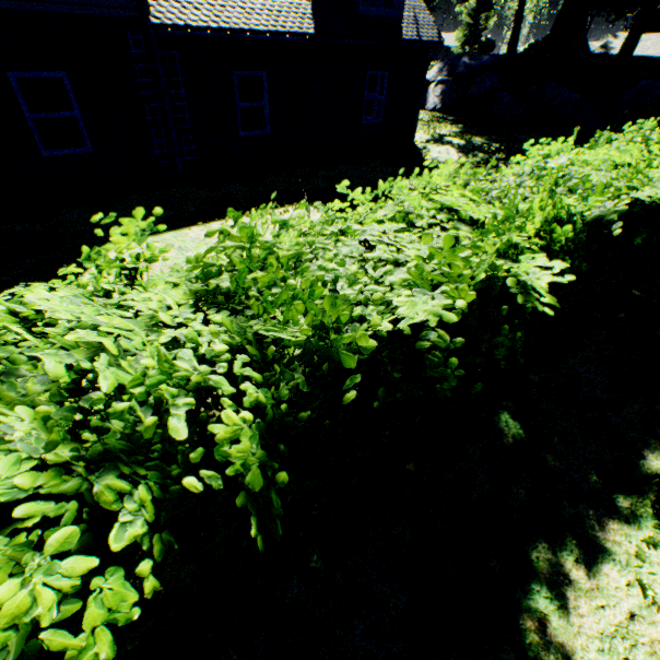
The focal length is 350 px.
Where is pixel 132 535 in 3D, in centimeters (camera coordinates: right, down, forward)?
(-71, 74, 125)

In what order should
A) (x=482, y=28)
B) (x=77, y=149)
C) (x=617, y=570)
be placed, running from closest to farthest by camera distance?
(x=617, y=570), (x=77, y=149), (x=482, y=28)

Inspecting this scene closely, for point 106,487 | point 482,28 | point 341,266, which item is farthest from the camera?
point 482,28

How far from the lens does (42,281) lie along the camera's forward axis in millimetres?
5894

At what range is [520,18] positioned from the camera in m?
28.9

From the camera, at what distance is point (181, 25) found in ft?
26.4

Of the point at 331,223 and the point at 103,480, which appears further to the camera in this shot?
the point at 331,223

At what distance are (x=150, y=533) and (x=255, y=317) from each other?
3.66 feet

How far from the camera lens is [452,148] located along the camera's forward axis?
1385 cm

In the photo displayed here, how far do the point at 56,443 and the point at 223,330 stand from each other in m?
0.82

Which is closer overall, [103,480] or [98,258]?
[103,480]

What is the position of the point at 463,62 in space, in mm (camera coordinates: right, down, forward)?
(9001, -18005, 23518)

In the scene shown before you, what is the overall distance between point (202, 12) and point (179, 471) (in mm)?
11097

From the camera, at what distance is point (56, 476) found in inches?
51.9

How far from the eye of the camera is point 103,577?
1.16 meters

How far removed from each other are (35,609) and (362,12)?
14.9 m

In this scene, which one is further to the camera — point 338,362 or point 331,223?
point 331,223

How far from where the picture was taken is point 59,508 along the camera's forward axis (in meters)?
1.25

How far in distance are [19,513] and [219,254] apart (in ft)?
6.79

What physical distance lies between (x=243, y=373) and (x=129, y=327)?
61 cm

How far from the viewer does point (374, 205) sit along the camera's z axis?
364 centimetres

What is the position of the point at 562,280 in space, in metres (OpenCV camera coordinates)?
(1.77, -0.38, 2.70)

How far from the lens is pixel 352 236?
10.6ft
